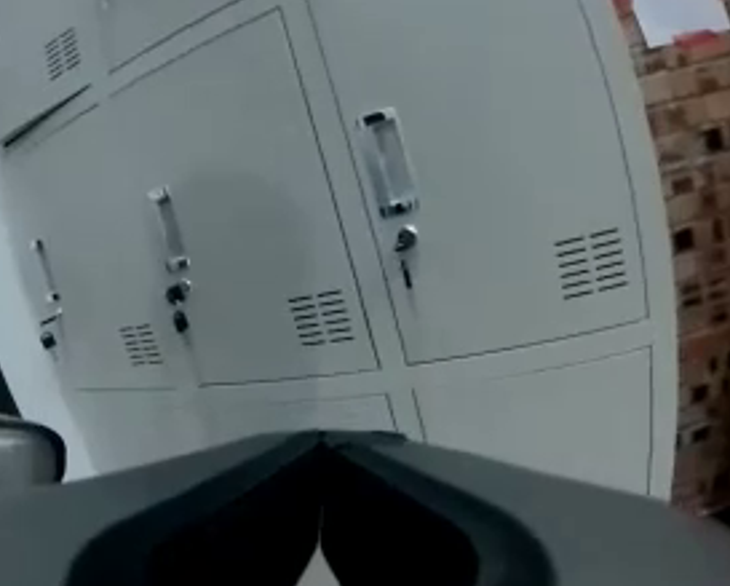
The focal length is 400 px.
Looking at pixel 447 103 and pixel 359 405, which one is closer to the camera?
pixel 447 103

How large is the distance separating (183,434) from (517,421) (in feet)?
1.504

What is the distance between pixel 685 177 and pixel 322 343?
76.7 cm

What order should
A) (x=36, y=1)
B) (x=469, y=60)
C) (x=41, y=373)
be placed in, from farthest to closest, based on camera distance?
(x=41, y=373) → (x=36, y=1) → (x=469, y=60)

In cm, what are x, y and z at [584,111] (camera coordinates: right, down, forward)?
(20.9, -16.3, 33.4)

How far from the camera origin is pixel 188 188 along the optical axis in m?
0.441

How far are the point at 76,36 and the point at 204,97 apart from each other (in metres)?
0.256

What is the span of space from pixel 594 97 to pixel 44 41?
2.393ft

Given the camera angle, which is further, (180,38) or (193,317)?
(193,317)

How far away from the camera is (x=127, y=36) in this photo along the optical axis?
39.7cm

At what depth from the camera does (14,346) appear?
54.4 centimetres

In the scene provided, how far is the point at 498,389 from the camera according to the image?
43.3 centimetres

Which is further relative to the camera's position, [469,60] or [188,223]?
[188,223]

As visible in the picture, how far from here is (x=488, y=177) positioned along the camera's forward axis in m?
0.372

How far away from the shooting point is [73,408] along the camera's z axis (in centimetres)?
62.2

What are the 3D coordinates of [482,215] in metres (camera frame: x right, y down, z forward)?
(0.115, -0.074, 0.384)

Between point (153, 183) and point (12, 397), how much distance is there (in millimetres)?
471

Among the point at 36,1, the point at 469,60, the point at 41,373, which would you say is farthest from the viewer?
the point at 41,373

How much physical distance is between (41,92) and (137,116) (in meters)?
0.214

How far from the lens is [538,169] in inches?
14.16

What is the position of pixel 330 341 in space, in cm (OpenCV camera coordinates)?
(-3.9, 5.5, 46.3)

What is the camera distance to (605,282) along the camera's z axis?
1.243ft

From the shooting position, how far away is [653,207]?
342 mm
